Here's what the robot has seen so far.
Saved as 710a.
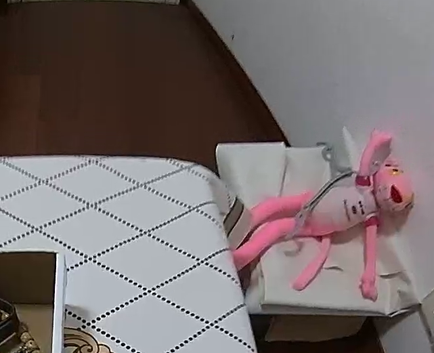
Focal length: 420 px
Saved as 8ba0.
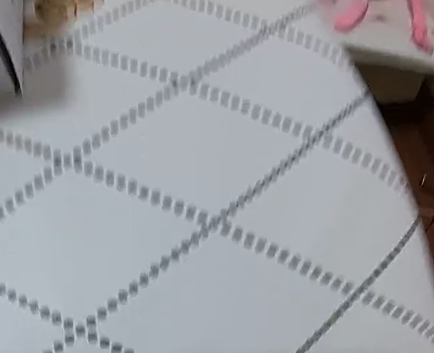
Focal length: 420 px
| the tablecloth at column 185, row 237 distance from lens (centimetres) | 15.0 |
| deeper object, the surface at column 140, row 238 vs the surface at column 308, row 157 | surface at column 308, row 157 |
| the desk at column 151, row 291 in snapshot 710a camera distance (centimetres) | 34.9 |
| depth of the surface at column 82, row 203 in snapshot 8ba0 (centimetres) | 15.0 |
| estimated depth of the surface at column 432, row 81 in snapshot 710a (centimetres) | 70.6 |
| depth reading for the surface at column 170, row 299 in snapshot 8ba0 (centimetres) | 13.9 |
